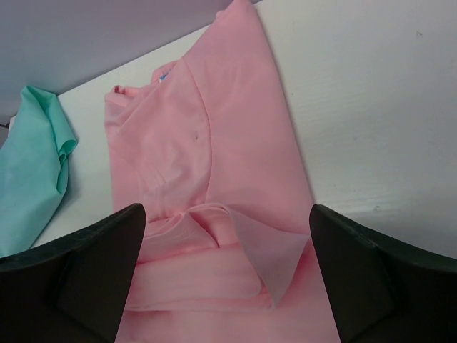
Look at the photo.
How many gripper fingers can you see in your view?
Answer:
Two gripper fingers
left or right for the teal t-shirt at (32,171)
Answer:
left
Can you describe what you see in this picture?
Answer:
A partly folded or rumpled pink garment lies on a white surface between two dark gripper fingers, with a teal piece of fabric at the left edge.
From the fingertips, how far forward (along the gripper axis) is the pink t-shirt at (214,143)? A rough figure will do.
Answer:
117 mm
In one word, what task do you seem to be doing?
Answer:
Folding
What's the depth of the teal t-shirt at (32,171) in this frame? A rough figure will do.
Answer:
396 mm
